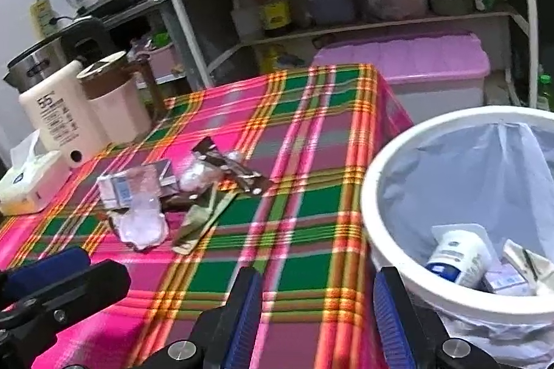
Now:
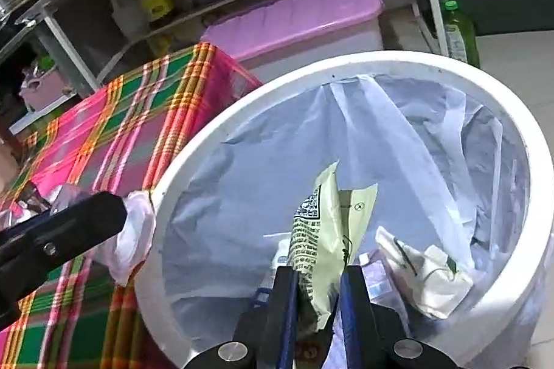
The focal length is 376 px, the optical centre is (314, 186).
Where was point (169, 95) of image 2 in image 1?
[349, 99]
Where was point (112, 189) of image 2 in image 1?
[306, 162]
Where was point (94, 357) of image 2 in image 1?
[316, 288]
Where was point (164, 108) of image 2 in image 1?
[347, 109]
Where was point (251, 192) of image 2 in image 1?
[425, 192]
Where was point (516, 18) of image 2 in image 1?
out of view
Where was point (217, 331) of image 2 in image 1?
hidden
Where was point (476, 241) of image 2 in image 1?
out of view
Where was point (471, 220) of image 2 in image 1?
out of view
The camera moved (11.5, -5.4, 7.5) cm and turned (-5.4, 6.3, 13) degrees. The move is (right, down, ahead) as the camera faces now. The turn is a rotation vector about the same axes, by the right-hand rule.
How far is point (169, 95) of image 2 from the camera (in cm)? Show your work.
Same point in image 1: (349, 99)
Lens distortion: too large to triangulate
Depth ≈ 36.2 cm
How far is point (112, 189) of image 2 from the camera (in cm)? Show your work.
Same point in image 1: (306, 162)
Lens distortion: too large to triangulate
Depth ≈ 28.6 cm
